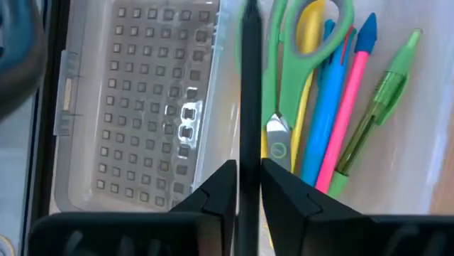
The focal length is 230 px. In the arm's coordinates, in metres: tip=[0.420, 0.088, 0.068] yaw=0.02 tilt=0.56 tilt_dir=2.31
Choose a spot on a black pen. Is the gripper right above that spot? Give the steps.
Black pen: at (248, 107)
Where the gripper would land: (249, 170)
Error right in the picture ≈ 0.003 m
Error up in the picture ≈ 0.029 m
Picture right, in the arm's axes = (cos(yaw), sin(yaw)) = (cos(0.02), sin(0.02)) = (1.000, 0.020)
Picture up, in the arm's axes = (-sin(yaw), cos(yaw)) = (-0.020, 1.000)
Move = error right × picture right + error up × picture up = 0.003 × (1.000, 0.020) + 0.029 × (-0.020, 1.000) = (0.002, 0.029) m
Target = tip + move = (0.420, 0.088) + (0.002, 0.029) = (0.422, 0.117) m
Length of the move = √(0.002² + 0.029²) = 0.029 m
Lined up (within 0.02 m)? 0.029 ≥ 0.02, so no
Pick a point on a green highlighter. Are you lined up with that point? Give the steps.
Green highlighter: at (383, 100)
Where the gripper would land: (249, 170)
Error right in the picture ≈ 0.068 m
Error up in the picture ≈ 0.040 m
Picture right, in the arm's axes = (cos(yaw), sin(yaw)) = (cos(0.02), sin(0.02)) = (1.000, 0.020)
Picture up, in the arm's axes = (-sin(yaw), cos(yaw)) = (-0.020, 1.000)
Move = error right × picture right + error up × picture up = 0.068 × (1.000, 0.020) + 0.040 × (-0.020, 1.000) = (0.067, 0.041) m
Target = tip + move = (0.420, 0.088) + (0.067, 0.041) = (0.487, 0.129) m
Length of the move = √(0.067² + 0.041²) = 0.079 m
Lined up (within 0.02 m)? 0.079 ≥ 0.02, so no
